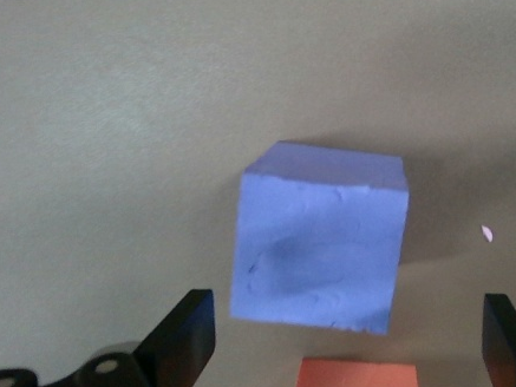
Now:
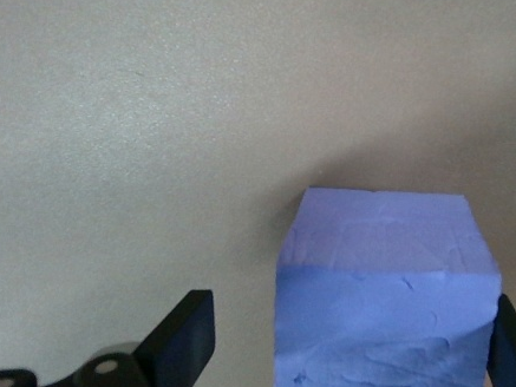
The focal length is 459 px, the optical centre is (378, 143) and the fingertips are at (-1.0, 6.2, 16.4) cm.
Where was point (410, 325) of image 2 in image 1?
[340, 229]
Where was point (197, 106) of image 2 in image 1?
[187, 72]
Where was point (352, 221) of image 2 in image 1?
[307, 160]
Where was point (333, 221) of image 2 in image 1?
[292, 158]
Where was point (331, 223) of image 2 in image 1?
[290, 159]
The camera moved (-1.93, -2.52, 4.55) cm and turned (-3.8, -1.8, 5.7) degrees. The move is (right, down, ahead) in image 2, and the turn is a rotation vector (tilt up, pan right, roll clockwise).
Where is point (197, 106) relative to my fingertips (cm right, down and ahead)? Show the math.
Same point in image 1: (187, 72)
Lens distortion: small
Corrected for the turn = (187, 72) rotated by (3.8, 1.8, -5.7) degrees = (194, 60)
Parallax in y = 60 − 106 = -46 px
Pixels from centre = 60 − 143 = -83 px
Depth = (focal length × move down − pixels from centre × move ahead) / parallax = (459 × (-2.52) − (-83) × 4.55) / (-46) = (-1156.68 − (-377.65)) / (-46) = -779.03 / (-46) = 16.9 cm
Right of the camera = (x − centre x) × depth / focal length = (197 − 378) × 16.9 / 459 = -6.7 cm
Down from the camera = (y − centre y) × depth / focal length = (106 − 143) × 16.9 / 459 = -1.4 cm
From the fingertips = (right, down, depth) − fingertips = (-6.7, -1.4, 16.9) − (-1.0, 6.2, 16.4) = (-5.7, -7.6, 0.5) cm
Between the fingers? no
